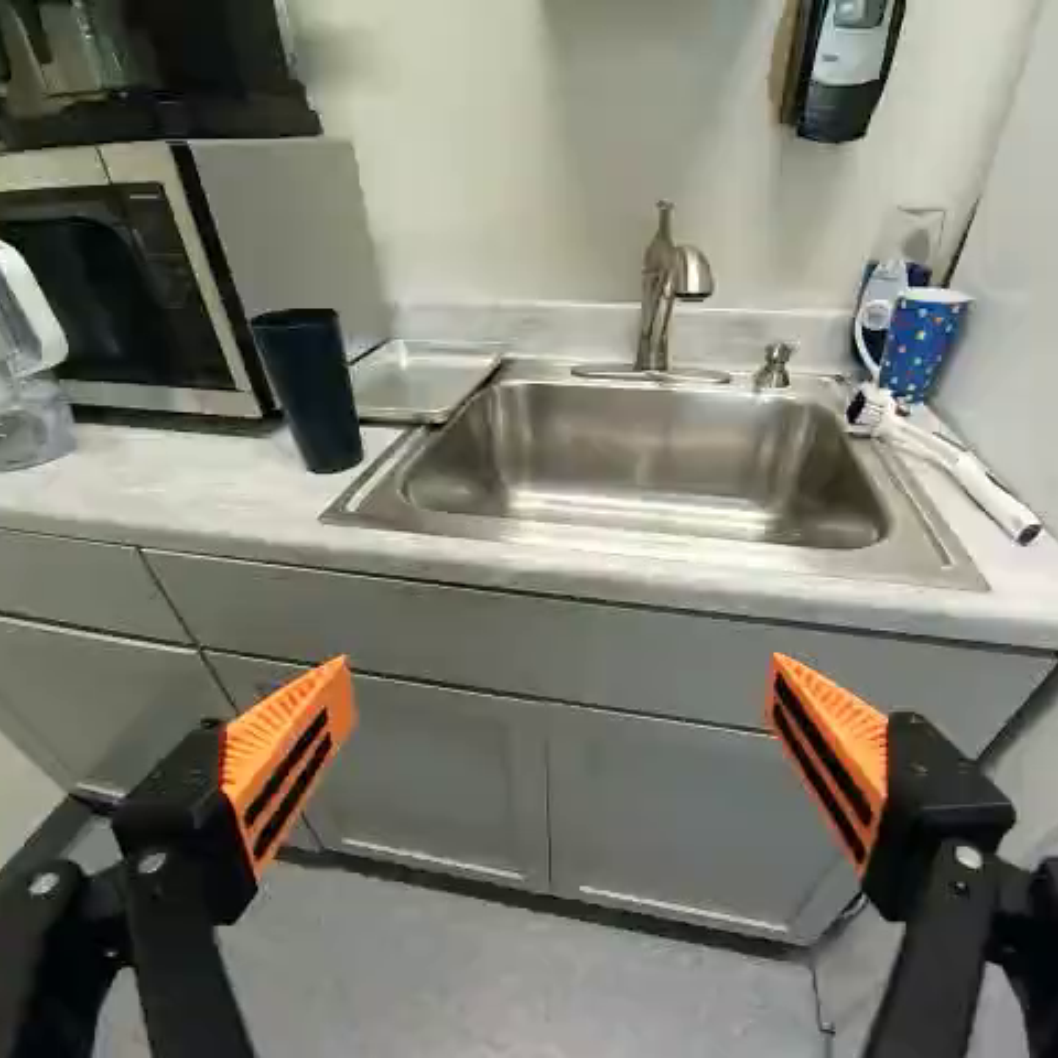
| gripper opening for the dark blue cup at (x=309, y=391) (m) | 0.076 |
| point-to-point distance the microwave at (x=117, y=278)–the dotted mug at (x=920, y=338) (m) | 0.966 |
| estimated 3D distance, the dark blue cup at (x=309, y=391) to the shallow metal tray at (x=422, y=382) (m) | 0.279 |
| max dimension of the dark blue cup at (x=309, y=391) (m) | 0.177 |
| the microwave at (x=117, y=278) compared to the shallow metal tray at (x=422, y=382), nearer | microwave |
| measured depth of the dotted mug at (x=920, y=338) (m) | 0.664 |
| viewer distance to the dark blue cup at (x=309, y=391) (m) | 0.535 |
